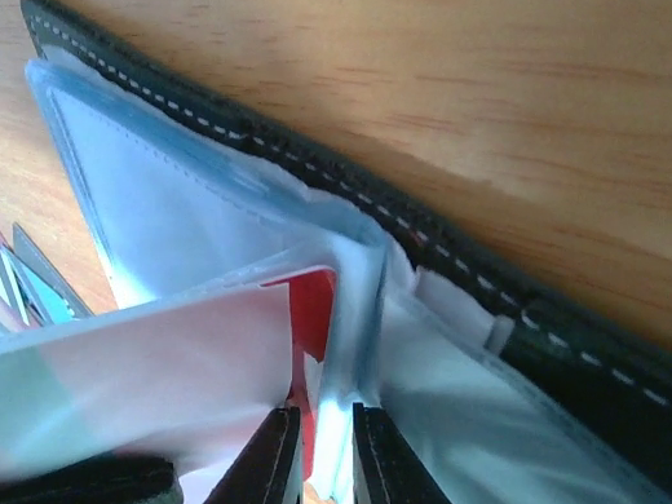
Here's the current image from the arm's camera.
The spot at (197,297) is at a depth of 6.1 cm.
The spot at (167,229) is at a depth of 9.3 cm.
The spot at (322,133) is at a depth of 6.5 cm.
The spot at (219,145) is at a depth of 7.5 cm.
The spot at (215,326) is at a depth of 6.6 cm.
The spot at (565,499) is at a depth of 5.9 cm.
